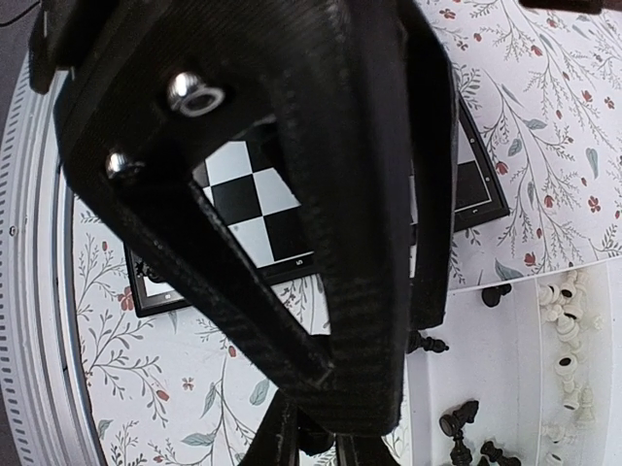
Measured from the camera, the point at (x=479, y=250) is 0.226 m away.
Relative to the camera, the point at (x=580, y=77) sits at a depth of 0.254 m.
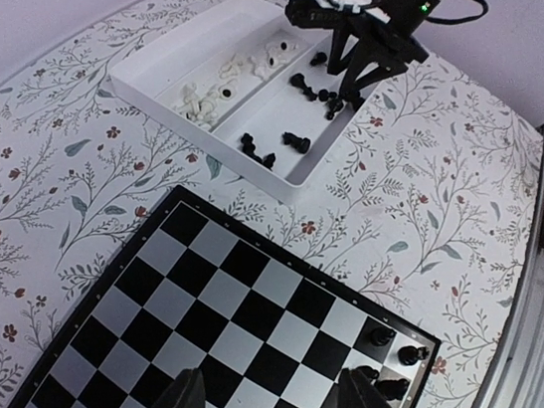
Measured from the camera, the point at (x=116, y=306) is 0.243 m away.
Relative to the camera, the point at (x=332, y=245) sits at a depth of 0.313 m.
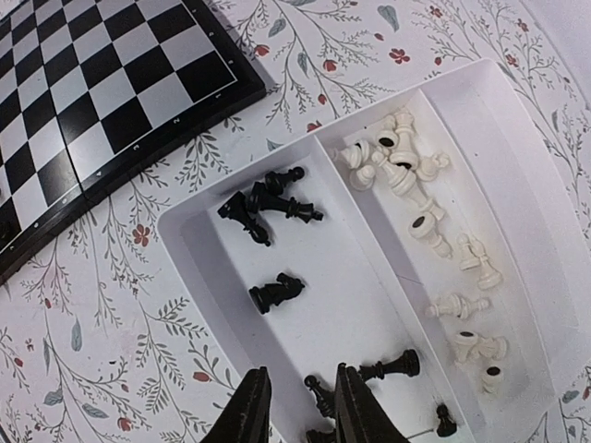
Measured from the camera, the point at (x=236, y=183) is 0.188 m away.
Relative to the camera, the point at (x=71, y=393) sits at a depth of 0.172 m.
